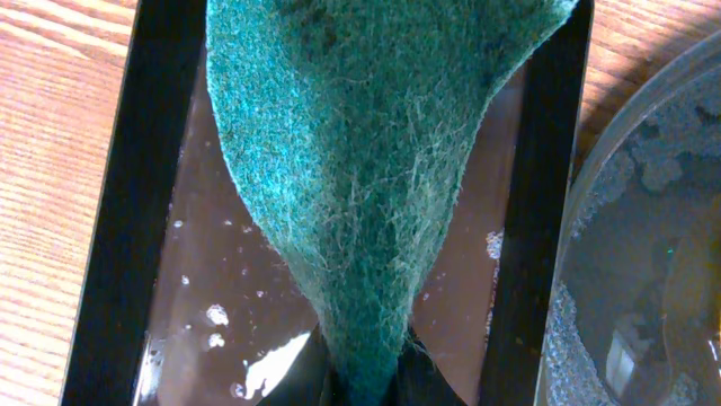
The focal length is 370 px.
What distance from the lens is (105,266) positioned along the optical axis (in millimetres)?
150

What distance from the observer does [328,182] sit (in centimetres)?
6.7

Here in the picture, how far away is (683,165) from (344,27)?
0.212 metres

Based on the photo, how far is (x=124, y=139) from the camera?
0.482ft

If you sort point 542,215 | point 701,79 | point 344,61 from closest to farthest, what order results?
point 344,61 < point 542,215 < point 701,79

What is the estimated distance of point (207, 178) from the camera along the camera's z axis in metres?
0.185

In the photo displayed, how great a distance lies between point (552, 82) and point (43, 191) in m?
0.260

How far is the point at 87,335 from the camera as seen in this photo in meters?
0.147

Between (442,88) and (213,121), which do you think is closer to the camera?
(442,88)

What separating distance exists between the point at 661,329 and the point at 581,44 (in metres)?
0.149

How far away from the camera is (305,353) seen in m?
0.070

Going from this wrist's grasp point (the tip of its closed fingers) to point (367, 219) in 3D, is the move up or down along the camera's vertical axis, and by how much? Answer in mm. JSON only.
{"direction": "up", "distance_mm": 31}

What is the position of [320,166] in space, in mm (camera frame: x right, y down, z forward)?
(-8, -7, 67)

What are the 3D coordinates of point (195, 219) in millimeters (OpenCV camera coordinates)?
(-85, 8, 184)

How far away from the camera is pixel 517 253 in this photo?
18.0 cm

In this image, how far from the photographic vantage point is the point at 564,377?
0.184 meters

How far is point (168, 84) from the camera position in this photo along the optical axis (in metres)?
0.167

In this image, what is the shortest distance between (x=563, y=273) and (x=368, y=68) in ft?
0.553

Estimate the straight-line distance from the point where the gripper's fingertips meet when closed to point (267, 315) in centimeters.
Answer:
10.3

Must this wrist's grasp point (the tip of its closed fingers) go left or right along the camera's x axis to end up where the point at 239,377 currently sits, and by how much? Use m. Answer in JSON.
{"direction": "left", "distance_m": 0.061}

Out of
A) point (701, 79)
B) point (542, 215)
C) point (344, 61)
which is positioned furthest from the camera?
point (701, 79)

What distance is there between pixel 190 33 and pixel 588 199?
8.49 inches

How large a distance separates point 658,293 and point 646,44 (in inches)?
5.23

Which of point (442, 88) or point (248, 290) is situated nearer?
point (442, 88)

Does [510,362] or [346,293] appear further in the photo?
[510,362]

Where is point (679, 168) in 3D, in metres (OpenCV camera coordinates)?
(0.166, -0.018, 0.189)

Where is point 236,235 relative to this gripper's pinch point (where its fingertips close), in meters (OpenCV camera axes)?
(-0.063, -0.018, 0.089)
